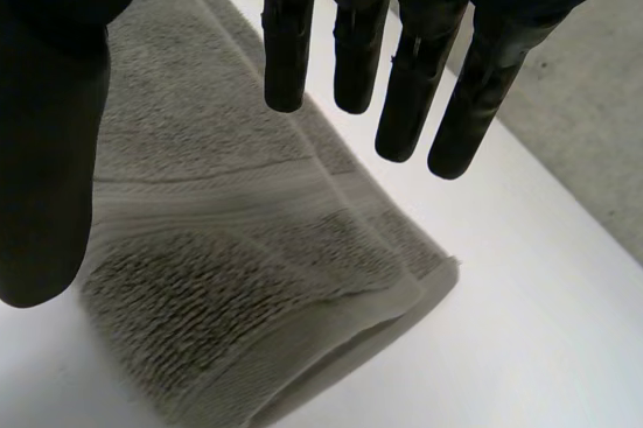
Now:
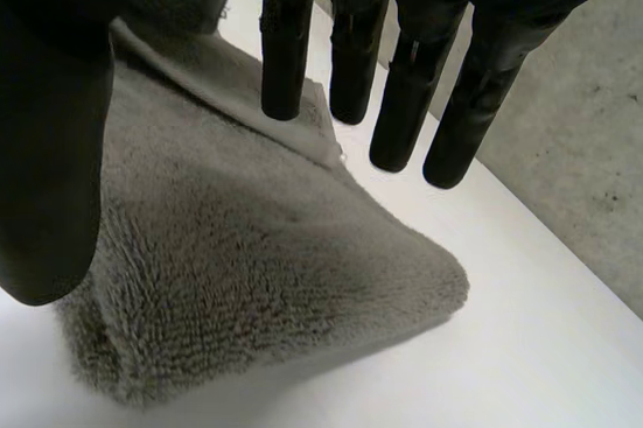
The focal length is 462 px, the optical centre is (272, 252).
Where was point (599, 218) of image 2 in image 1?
[529, 87]
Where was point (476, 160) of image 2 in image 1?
hidden
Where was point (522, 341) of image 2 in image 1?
[417, 193]
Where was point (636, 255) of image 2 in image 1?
[561, 123]
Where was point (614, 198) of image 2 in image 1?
[543, 65]
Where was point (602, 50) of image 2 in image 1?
out of view
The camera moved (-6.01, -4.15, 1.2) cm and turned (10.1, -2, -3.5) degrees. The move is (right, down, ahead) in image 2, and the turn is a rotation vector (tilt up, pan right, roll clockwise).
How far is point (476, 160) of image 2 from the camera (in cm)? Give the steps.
Same point in image 1: hidden, so can't triangulate
Depth by eye ≈ 65.0 cm
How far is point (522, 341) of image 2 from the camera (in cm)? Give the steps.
Same point in image 1: (417, 193)
Lens distortion: small
With the camera's turn undone = (417, 193) rotated by (-10.1, 2, 3.5) degrees = (435, 284)
Shift in x = 435 - 522 = -87 px
Pixels from centre = 435 - 272 = 163 px
Depth = (focal length * move right - pixels from centre * move ahead) / shift = (462 * (-6.01) - 163 * 1.2) / (-87) = (-2776.62 - 195.6) / (-87) = -2972.22 / (-87) = 34.2 cm
